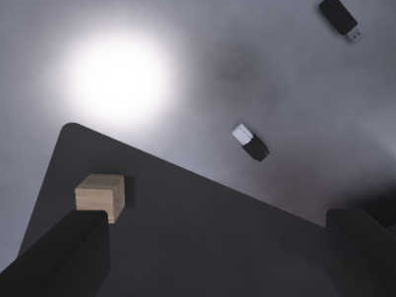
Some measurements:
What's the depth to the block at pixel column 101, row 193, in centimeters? 26.4 centimeters.
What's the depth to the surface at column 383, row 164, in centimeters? 27.1 centimeters.
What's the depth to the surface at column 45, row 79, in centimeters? 26.8 centimeters.
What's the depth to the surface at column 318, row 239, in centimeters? 30.0 centimeters.
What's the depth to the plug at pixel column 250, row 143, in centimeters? 26.1 centimeters.
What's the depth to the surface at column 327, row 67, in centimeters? 24.7 centimeters.
